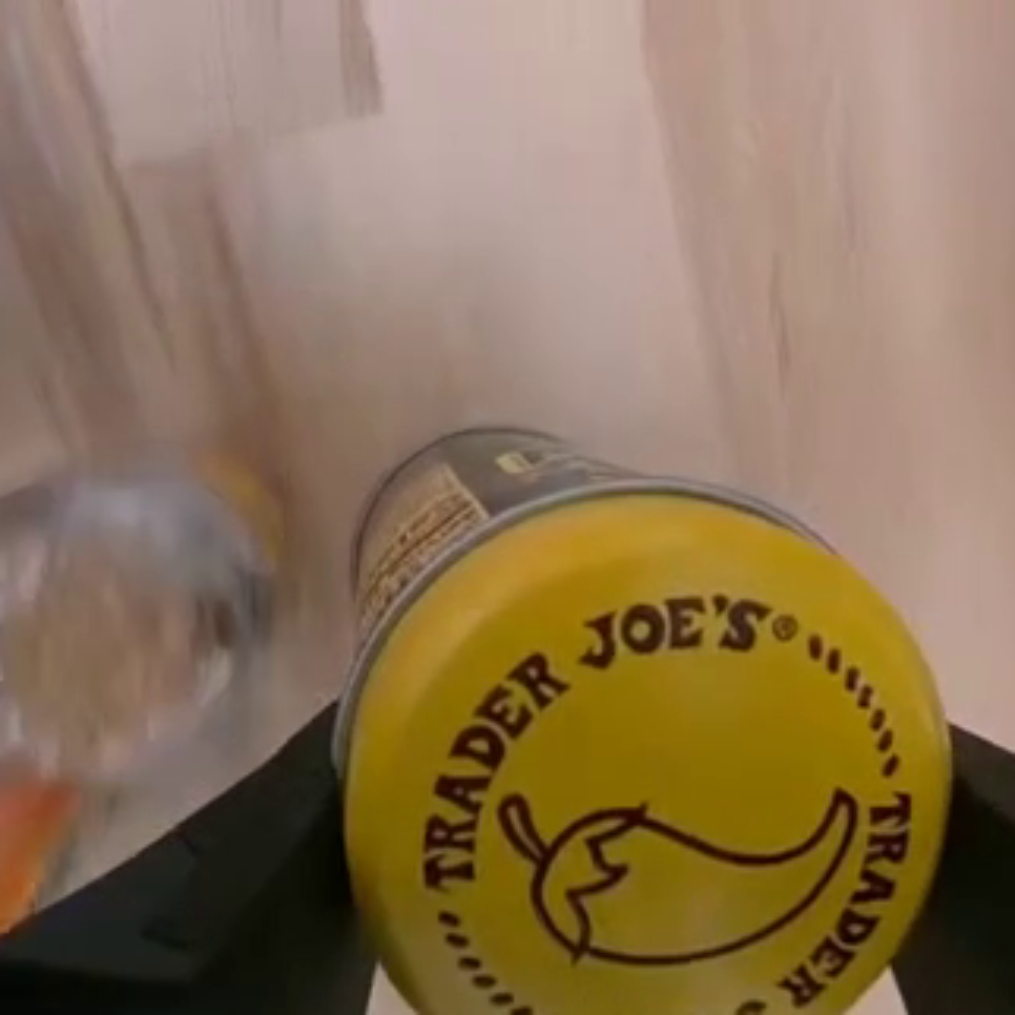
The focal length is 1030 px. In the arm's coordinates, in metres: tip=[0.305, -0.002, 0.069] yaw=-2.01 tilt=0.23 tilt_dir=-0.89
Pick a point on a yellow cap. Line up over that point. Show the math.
Yellow cap: pixel (647, 754)
Going straight down, the gripper lands at: (629, 744)
Offset right in the picture ≈ -0.005 m
Offset up in the picture ≈ 0.010 m
Picture right, in the arm's axes = (cos(yaw), sin(yaw)) = (cos(-2.01), sin(-2.01)) = (-0.425, -0.905)
Picture up, in the arm's axes = (-sin(yaw), cos(yaw)) = (0.905, -0.425)
Move = offset right × picture right + offset up × picture up = -0.005 × (-0.425, -0.905) + 0.010 × (0.905, -0.425) = (0.011, 0.000) m
New position = tip + move = (0.305, -0.002) + (0.011, 0.000) = (0.316, -0.002) m
Length of the move = √(0.011² + 0.000²) = 0.011 m
Lined up before the move (within 0.02 m)? 0.011 < 0.02, so yes
